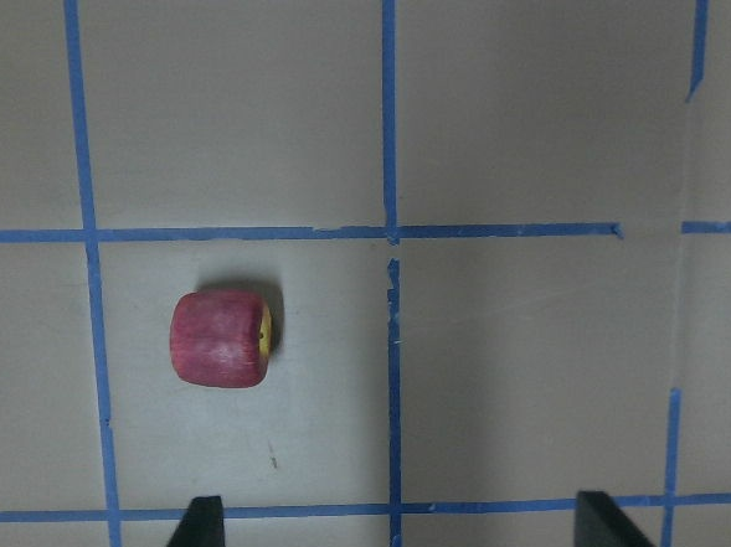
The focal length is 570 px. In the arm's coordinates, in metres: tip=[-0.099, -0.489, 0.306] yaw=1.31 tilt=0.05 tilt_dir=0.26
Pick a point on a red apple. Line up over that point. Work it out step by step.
Red apple: pixel (219, 325)
Where the gripper would land: (356, 312)
Offset right in the picture ≈ -0.102 m
Offset up in the picture ≈ 0.001 m
Picture right, in the arm's axes = (cos(yaw), sin(yaw)) = (cos(1.31), sin(1.31)) = (0.258, 0.966)
Picture up, in the arm's axes = (-sin(yaw), cos(yaw)) = (-0.966, 0.258)
Move = offset right · picture right + offset up · picture up = -0.102 · (0.258, 0.966) + 0.001 · (-0.966, 0.258) = (-0.027, -0.098) m
Target = tip + move = (-0.099, -0.489) + (-0.027, -0.098) = (-0.126, -0.587) m
Length of the move = √((-0.027)² + (-0.098)²) = 0.102 m
Lined up before moving (within 0.02 m)? 0.102 ≥ 0.02, so no
